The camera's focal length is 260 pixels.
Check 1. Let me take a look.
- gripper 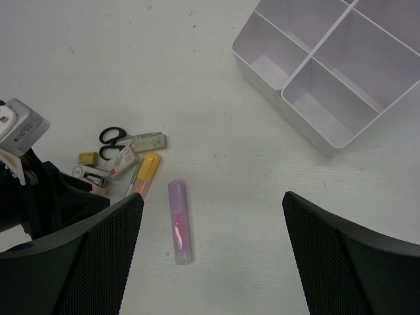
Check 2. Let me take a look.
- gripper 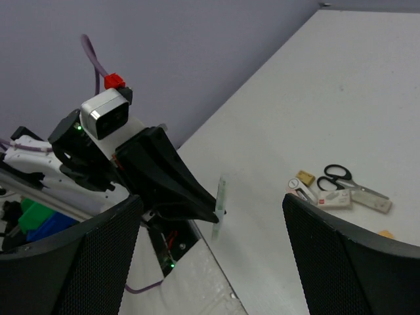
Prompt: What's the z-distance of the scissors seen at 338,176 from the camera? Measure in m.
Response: 0.467 metres

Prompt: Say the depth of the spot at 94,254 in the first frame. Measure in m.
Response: 0.090 metres

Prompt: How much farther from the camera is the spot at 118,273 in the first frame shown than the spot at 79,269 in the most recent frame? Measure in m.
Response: 0.033 metres

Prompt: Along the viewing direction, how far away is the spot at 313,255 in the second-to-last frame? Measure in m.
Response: 0.105 metres

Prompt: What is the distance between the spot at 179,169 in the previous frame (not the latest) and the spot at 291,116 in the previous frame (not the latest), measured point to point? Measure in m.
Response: 0.181 metres

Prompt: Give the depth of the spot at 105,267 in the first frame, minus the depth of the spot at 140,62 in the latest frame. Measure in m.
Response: -0.606 metres

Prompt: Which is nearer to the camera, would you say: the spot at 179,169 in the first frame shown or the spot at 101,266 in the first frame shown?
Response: the spot at 101,266 in the first frame shown

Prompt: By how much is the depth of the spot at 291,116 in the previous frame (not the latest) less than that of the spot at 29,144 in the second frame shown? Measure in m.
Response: 0.138 metres

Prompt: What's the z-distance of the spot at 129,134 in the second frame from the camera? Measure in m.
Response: 0.286 metres

